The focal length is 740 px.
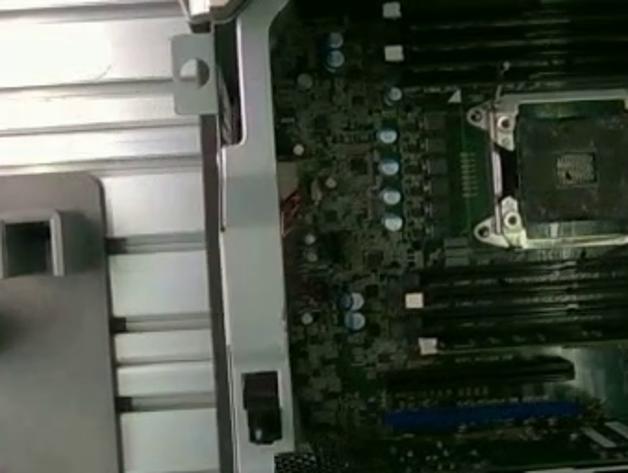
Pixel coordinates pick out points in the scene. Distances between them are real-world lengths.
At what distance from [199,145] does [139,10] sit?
75 millimetres

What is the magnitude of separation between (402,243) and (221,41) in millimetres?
168

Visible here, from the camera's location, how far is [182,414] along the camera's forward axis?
0.37 meters

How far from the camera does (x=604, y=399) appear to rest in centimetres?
36.7

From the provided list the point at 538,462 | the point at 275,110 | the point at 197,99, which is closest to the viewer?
the point at 197,99

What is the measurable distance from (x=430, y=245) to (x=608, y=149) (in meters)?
0.10

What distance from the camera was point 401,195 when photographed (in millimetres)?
354

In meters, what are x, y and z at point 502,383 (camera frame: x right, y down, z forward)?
(0.090, 0.070, 0.362)

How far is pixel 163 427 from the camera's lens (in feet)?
1.22

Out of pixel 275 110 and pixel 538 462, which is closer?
pixel 538 462

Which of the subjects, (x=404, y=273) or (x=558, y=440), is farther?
(x=404, y=273)

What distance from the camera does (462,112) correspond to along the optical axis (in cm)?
35.7

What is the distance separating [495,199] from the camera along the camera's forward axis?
1.170ft

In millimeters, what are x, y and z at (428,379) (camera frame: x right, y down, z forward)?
(54, 68, 359)

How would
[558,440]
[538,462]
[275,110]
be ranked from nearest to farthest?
[538,462]
[558,440]
[275,110]

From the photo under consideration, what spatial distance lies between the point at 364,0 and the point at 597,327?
0.19 metres

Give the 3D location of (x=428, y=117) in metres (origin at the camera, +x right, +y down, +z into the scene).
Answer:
(0.054, -0.056, 0.350)

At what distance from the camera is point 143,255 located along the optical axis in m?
0.37

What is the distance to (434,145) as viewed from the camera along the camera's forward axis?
0.35 meters

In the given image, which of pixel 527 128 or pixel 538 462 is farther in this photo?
pixel 527 128

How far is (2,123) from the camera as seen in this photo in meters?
0.36

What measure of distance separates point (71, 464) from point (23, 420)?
32 millimetres

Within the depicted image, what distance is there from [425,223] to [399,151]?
0.04 m
